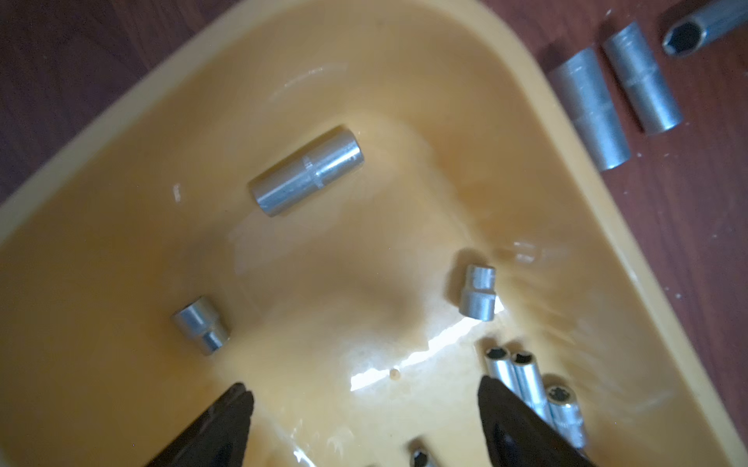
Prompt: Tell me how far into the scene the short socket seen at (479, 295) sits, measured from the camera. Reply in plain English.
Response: The estimated depth of the short socket seen at (479, 295) from the camera is 119mm.

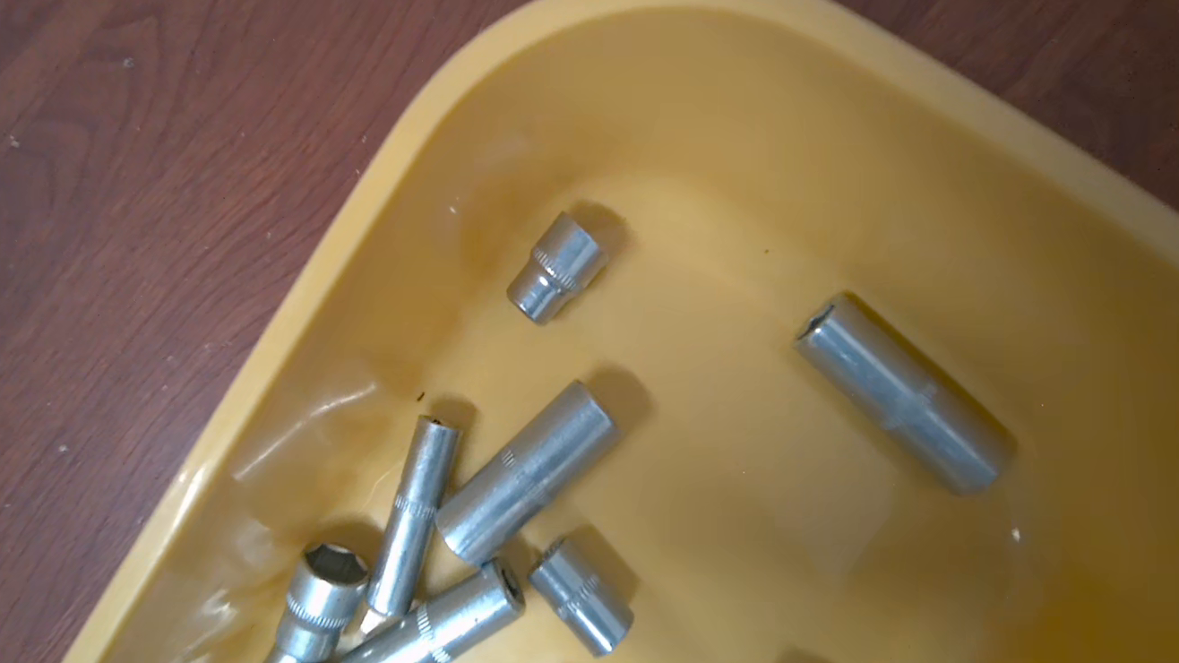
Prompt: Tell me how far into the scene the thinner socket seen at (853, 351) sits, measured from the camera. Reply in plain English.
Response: The estimated depth of the thinner socket seen at (853, 351) from the camera is 134mm.

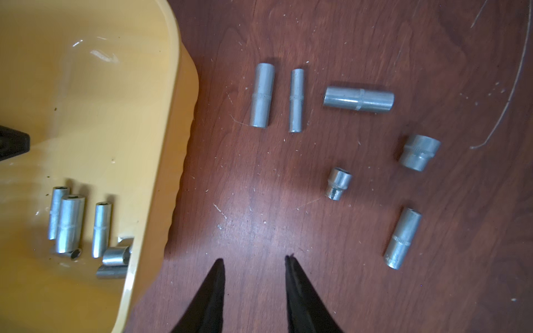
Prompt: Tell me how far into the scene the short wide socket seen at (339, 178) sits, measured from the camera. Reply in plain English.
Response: The estimated depth of the short wide socket seen at (339, 178) from the camera is 144mm.

